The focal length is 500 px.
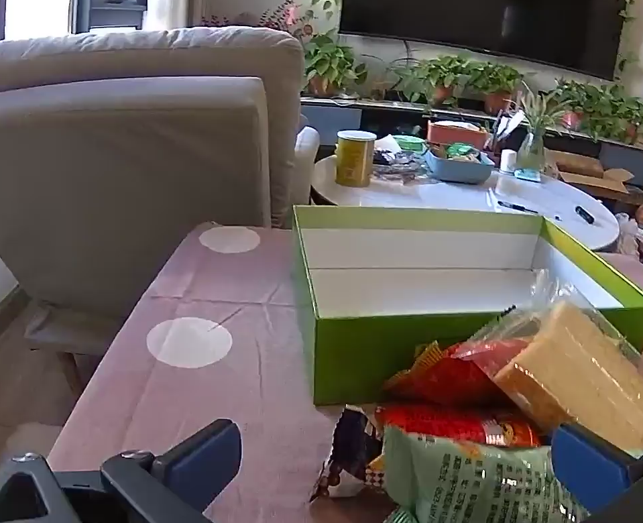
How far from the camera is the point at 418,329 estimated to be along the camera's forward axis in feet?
1.032

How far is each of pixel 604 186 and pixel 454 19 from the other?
118.4cm

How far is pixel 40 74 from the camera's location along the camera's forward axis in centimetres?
62.0

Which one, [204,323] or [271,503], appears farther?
[204,323]

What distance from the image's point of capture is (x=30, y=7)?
52.54 inches

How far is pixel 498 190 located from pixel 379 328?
990 mm

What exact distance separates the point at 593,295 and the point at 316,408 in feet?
0.938

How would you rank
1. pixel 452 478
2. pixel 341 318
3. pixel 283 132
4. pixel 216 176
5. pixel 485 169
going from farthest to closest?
pixel 485 169
pixel 283 132
pixel 216 176
pixel 341 318
pixel 452 478

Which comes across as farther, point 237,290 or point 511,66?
point 511,66

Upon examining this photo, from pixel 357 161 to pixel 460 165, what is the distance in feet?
0.895

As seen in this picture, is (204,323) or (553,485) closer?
(553,485)

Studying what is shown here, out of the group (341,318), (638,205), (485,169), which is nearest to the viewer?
(341,318)

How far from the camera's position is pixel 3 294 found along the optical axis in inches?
50.44

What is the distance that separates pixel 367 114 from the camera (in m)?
2.478

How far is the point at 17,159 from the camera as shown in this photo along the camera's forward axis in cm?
63.4

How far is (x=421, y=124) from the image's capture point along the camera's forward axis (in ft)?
8.130

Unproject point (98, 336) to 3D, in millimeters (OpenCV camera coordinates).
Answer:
(-459, 140, 947)

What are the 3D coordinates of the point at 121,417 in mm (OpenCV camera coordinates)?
(-137, 100, 308)

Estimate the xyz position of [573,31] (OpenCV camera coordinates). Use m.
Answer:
(1.364, -1.347, 2.383)

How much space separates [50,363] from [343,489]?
116.2cm

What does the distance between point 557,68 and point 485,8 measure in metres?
0.544

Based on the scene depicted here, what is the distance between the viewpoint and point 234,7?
2.425 m

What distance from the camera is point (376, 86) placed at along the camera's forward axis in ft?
8.494
